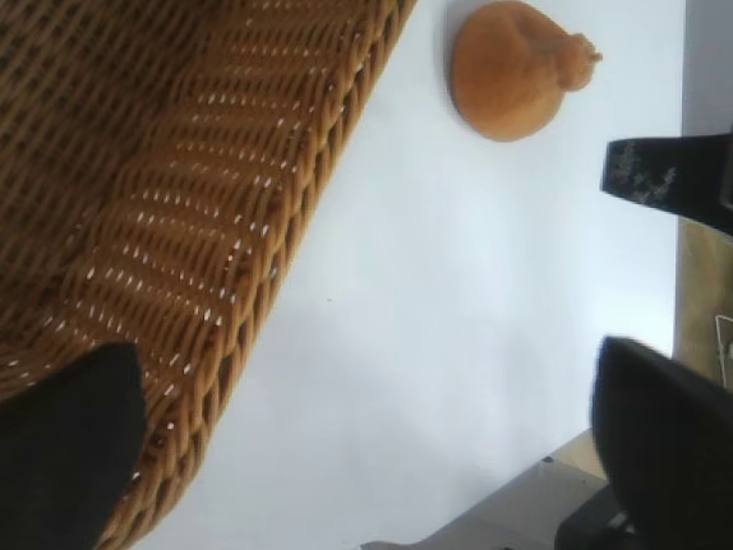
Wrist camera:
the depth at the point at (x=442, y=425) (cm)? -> ~42.8 cm
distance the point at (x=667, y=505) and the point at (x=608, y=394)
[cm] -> ~2.2 cm
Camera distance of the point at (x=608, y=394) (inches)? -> ~4.7 in
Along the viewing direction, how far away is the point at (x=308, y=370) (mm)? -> ~344 mm
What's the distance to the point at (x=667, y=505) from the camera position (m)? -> ~0.101 m
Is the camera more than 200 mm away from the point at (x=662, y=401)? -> No
